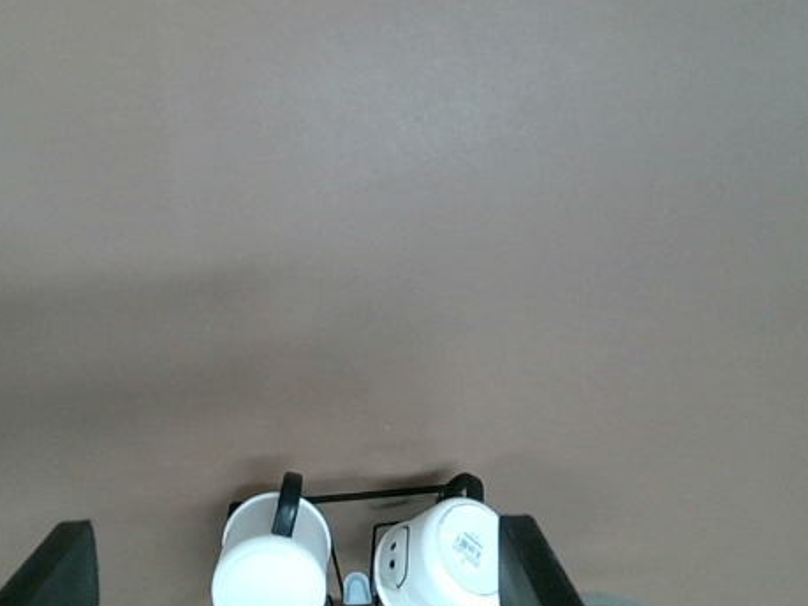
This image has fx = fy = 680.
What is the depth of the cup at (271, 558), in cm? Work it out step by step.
True size ~ 8.2 cm
Edges: (220, 553), (327, 564)
Size in pixels = sqrt((327 - 220)**2 + (564 - 553)**2) = 108 px
Depth = focal length * true size / size in pixels = 680 * 8.2 / 108 = 51.6 cm
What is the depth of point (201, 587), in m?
0.666
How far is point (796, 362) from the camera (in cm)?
65.2
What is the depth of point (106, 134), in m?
0.593
